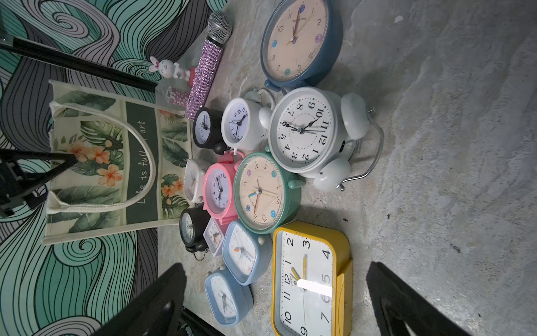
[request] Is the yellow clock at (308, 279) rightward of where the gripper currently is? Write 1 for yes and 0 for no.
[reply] 1
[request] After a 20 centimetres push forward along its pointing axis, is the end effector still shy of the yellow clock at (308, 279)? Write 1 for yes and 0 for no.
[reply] 0
